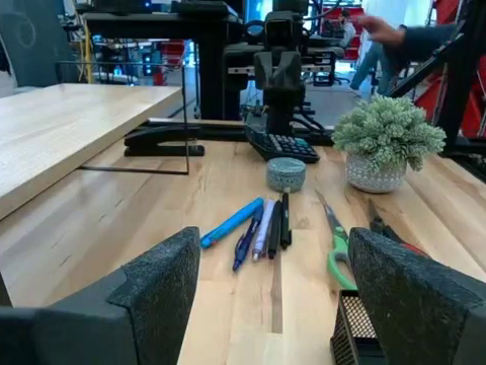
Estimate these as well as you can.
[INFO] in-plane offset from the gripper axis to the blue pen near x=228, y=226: 3.5 centimeters to the left, then 13.0 centimeters down
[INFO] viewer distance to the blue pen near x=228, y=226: 40.7 centimeters
